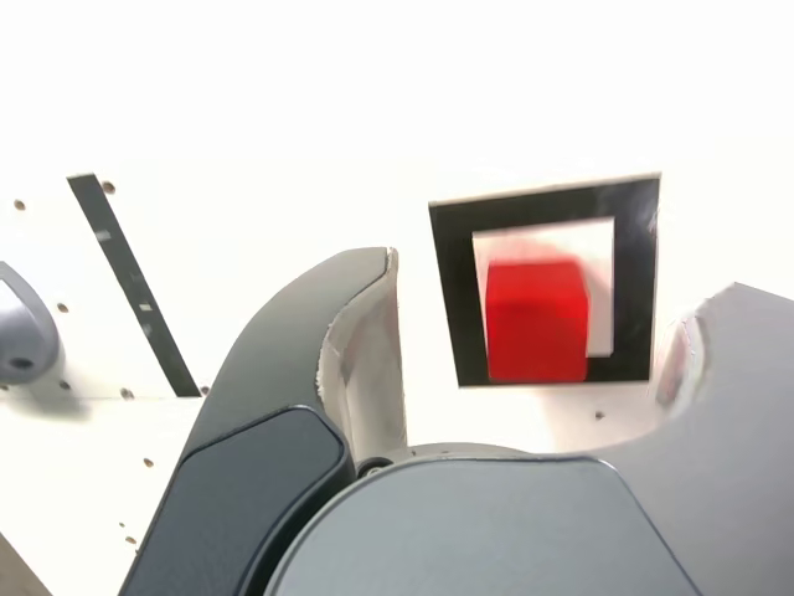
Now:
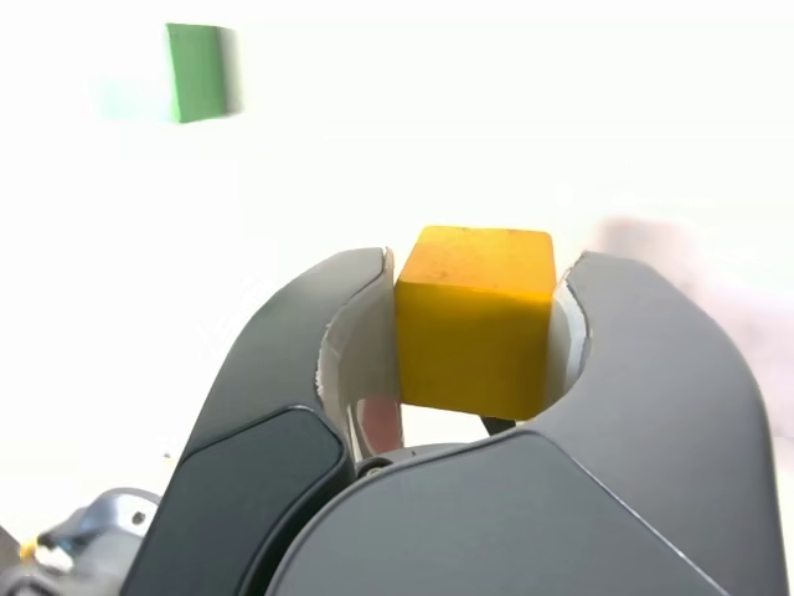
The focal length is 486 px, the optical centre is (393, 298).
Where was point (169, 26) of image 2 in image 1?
out of view
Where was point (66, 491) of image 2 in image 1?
out of view
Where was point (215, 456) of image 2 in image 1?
on the gripper
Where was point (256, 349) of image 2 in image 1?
on the gripper
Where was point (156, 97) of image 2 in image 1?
out of view
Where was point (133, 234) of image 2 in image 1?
out of view
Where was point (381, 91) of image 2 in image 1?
out of view
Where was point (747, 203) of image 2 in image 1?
out of view
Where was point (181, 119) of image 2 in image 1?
out of view
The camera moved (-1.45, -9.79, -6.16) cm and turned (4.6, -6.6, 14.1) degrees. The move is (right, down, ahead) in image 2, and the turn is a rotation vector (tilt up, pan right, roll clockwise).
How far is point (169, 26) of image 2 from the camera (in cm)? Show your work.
In image 1: out of view, so can't triangulate
Depth ~ 18.5 cm
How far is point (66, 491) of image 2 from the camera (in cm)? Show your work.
In image 1: out of view, so can't triangulate
Depth ~ 40.4 cm
